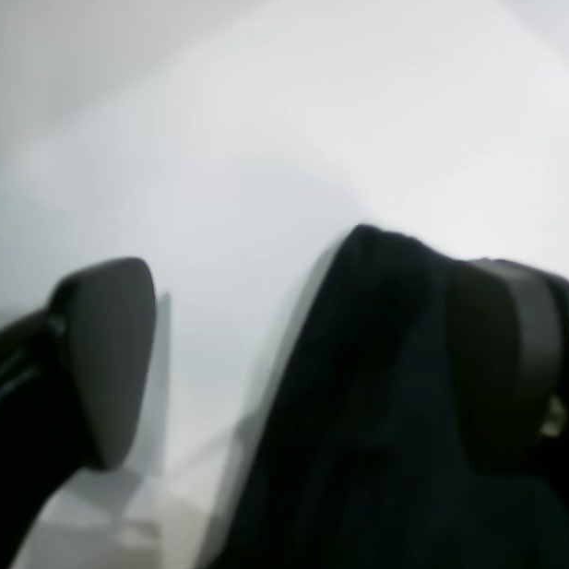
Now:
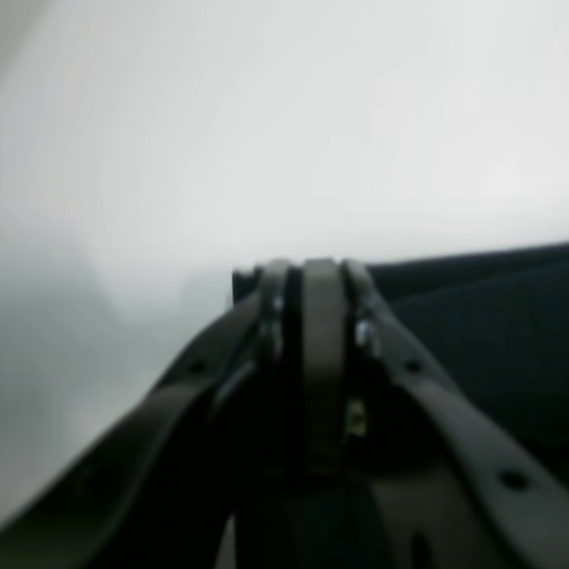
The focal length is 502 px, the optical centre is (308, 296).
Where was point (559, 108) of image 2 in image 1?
out of view
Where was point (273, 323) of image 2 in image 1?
on the gripper
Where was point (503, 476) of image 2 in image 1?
on the gripper
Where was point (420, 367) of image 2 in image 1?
on the gripper
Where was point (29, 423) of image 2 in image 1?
out of view
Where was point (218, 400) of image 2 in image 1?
on the gripper
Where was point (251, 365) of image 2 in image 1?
on the gripper
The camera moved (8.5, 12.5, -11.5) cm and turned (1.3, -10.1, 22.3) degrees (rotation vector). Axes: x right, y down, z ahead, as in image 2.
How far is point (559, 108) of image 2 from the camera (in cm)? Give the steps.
In image 1: out of view, so can't triangulate
Estimated depth ≈ 20.5 cm
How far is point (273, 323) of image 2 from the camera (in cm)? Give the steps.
In image 1: it moves with the camera, so can't triangulate
Estimated depth ≈ 10.0 cm
